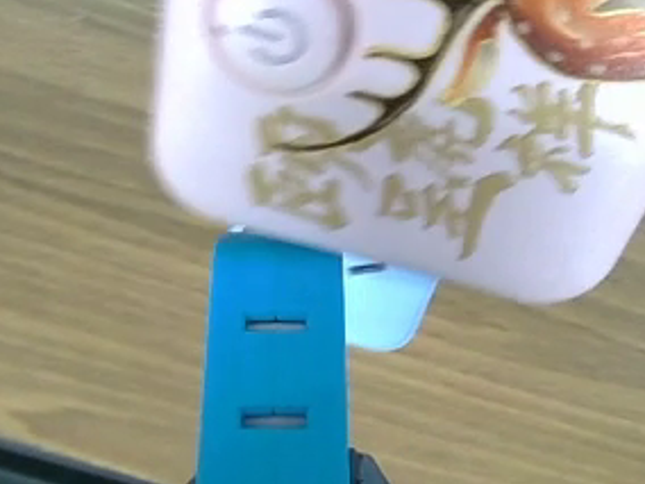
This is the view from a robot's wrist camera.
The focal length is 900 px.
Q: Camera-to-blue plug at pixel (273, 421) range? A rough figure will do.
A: 99 mm
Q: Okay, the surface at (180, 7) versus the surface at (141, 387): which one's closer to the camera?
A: The surface at (180, 7)
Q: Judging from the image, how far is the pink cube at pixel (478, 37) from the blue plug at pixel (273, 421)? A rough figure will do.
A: 46 mm
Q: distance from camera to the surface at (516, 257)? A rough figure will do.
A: 106 mm
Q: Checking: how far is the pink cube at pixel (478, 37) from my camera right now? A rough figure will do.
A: 91 mm
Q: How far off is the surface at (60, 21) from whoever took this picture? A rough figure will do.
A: 196 mm
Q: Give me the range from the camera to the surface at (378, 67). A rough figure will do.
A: 94 mm
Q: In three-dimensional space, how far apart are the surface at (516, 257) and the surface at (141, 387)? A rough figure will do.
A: 183 mm
